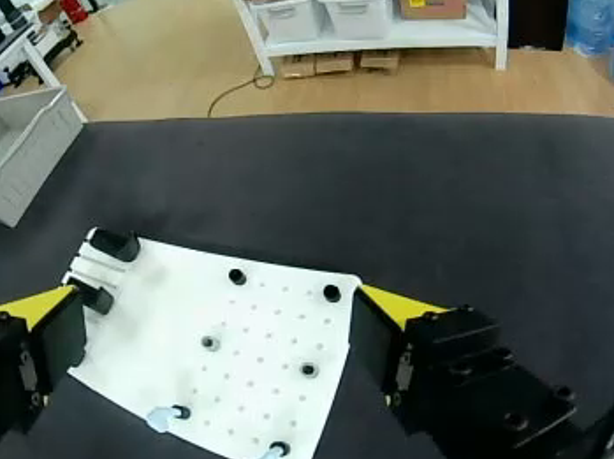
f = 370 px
distance from camera to the box near (23,148)? Roughly is fine. Answer in a sentence. -> Looking through the camera, the box near (23,148) is about 16 inches away.
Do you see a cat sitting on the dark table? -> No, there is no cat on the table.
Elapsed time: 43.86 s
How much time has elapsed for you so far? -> 43.86 seconds have elapsed.
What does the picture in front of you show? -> A white board with rows of holes and a few dark round pieces lies on a dark tabletop between black and yellow gripper jaws, with shelving and boxes on a wooden floor behind.
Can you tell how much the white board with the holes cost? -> No, I can't tell its price.
